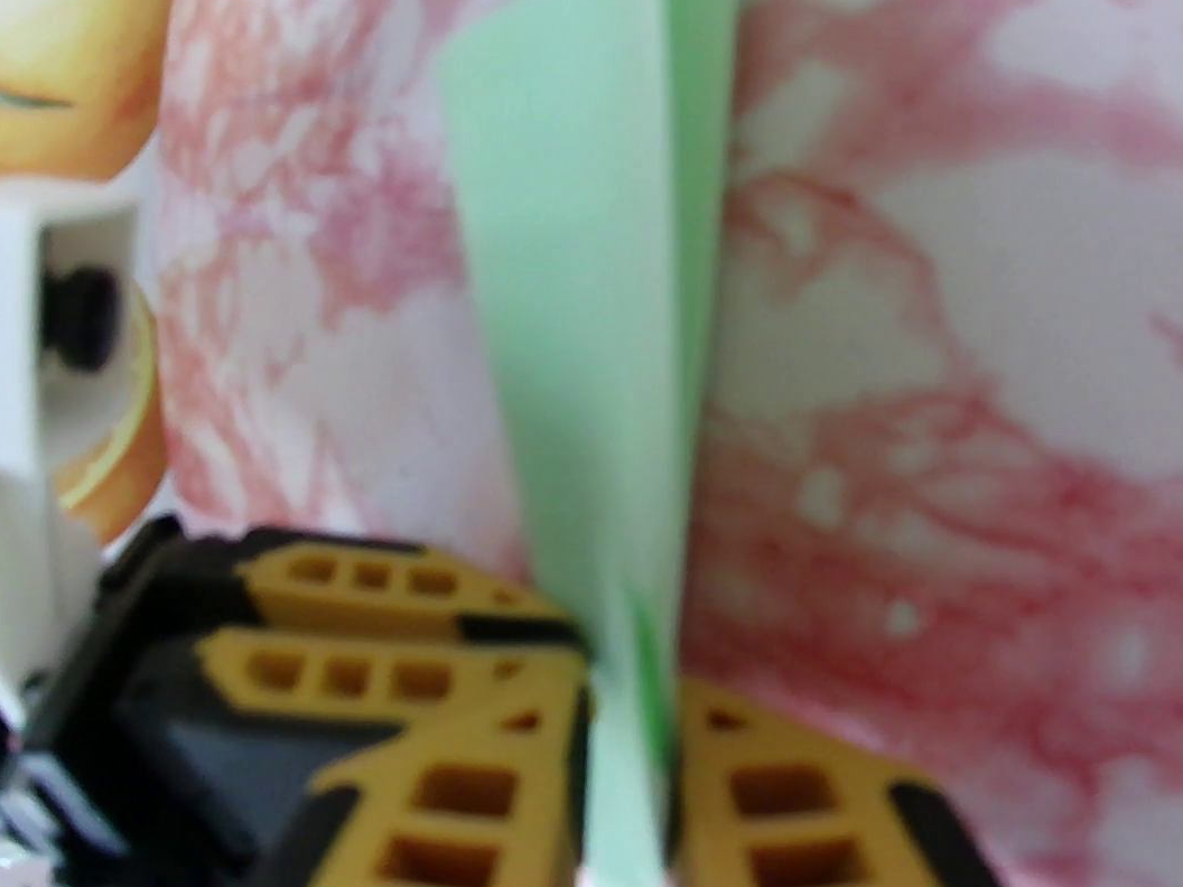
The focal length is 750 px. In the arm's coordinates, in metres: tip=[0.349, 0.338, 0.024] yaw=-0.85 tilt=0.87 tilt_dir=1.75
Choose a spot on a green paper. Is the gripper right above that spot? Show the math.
Green paper: pixel (586, 97)
Spot straight below the gripper: (749, 669)
Offset right in the image ≈ -0.030 m
Offset up in the image ≈ 0.089 m
Image right, in the arm's axes = (cos(yaw), sin(yaw)) = (cos(-0.85), sin(-0.85)) = (0.660, -0.751)
Image up, in the arm's axes = (-sin(yaw), cos(yaw)) = (0.751, 0.660)
Move = offset right × image right + offset up × image up = -0.030 × (0.660, -0.751) + 0.089 × (0.751, 0.660) = (0.047, 0.081) m
New position = tip + move = (0.349, 0.338) + (0.047, 0.081) = (0.396, 0.419) m
Distance to move = √(0.047² + 0.081²) = 0.094 m
Lined up (within 0.02 m)? 0.094 ≥ 0.02, so no
